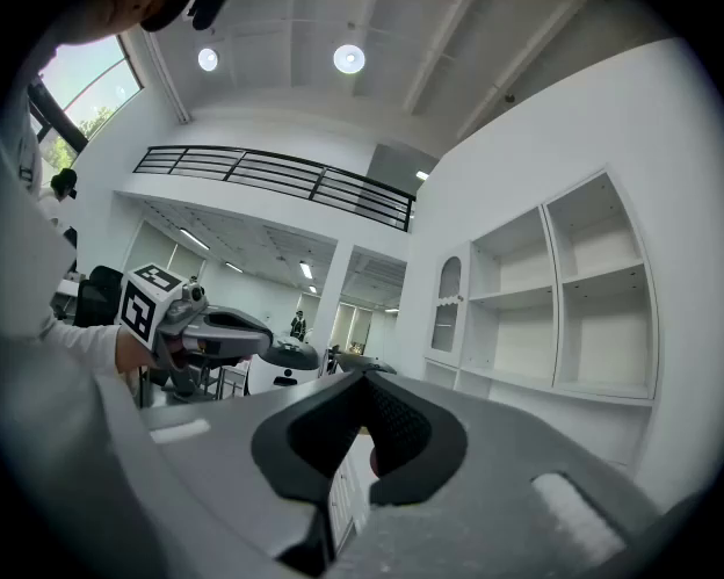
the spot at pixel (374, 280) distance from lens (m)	3.69
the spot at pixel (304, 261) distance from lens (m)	3.46
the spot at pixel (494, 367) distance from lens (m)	0.71
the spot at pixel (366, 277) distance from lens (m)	3.66
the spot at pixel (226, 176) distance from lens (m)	2.07
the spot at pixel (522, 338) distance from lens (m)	0.61
